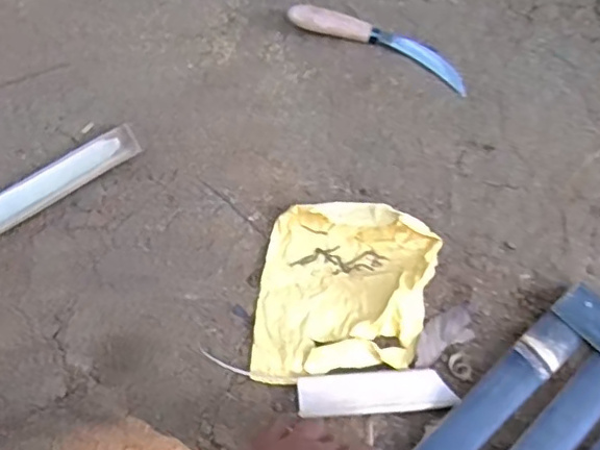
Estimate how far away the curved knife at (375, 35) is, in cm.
63.6
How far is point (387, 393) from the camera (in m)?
0.498
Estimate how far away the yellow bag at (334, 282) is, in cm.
53.9
